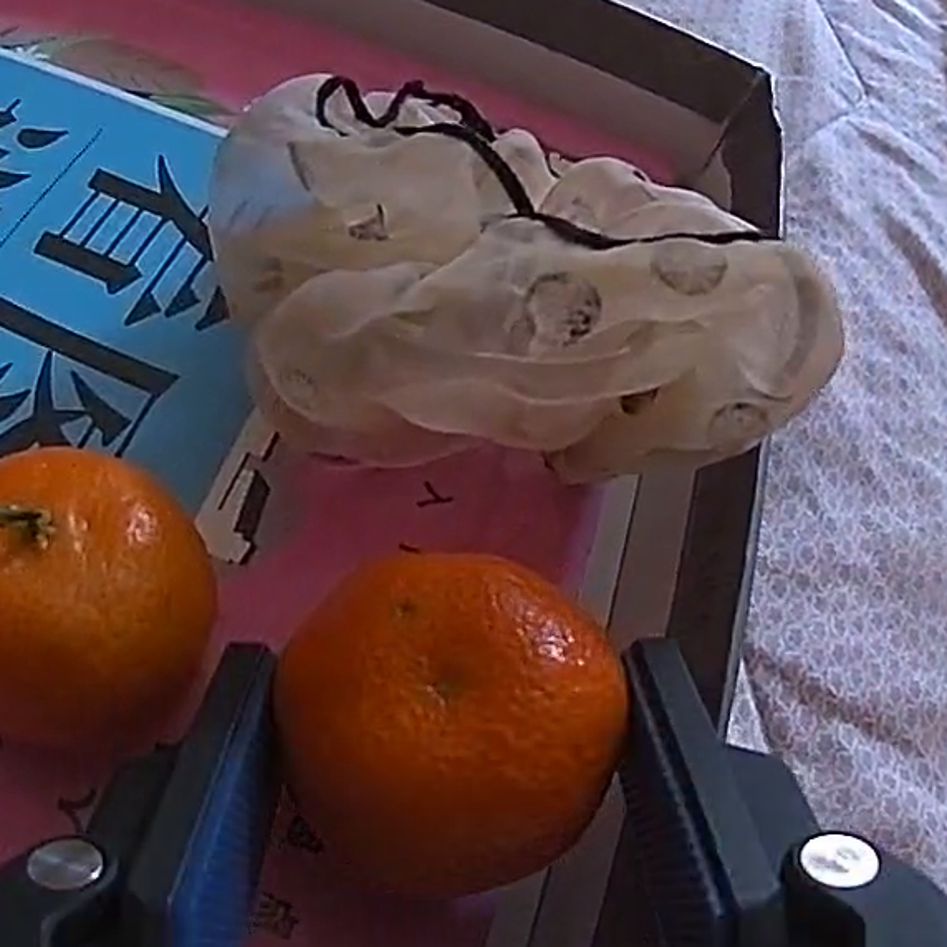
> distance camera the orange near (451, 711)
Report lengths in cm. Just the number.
9.8
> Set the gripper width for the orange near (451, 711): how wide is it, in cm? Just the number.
3.6
